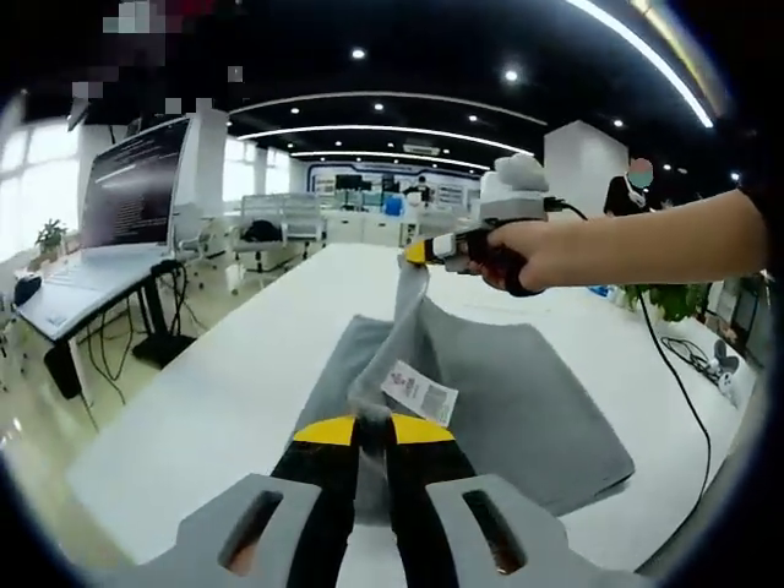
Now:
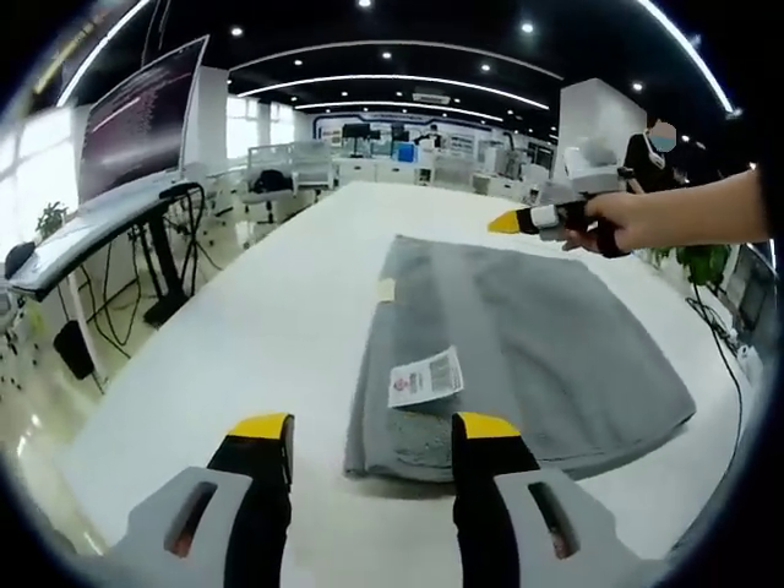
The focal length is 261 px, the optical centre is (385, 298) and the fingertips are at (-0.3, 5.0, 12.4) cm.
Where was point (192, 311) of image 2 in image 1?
[184, 368]
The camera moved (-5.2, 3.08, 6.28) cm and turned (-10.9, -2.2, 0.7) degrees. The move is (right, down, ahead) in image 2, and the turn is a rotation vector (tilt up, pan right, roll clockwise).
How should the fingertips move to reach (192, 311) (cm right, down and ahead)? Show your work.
Same point in image 1: (184, 368)
Lens distortion: too large to triangulate
Depth by eye ≈ 21.4 cm
Right of the camera ≈ -19.8 cm
Down from the camera ≈ 1.3 cm
From the fingertips = (right, down, depth) - fingertips = (-19.8, 1.3, 21.4) - (-0.3, 5.0, 12.4) = (-19.5, -3.7, 9.0) cm
Between the fingers? no
